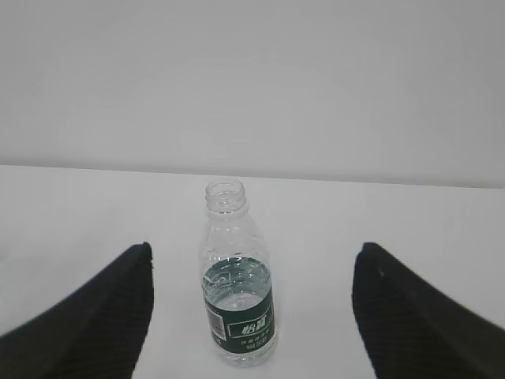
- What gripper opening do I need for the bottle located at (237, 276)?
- 5 centimeters
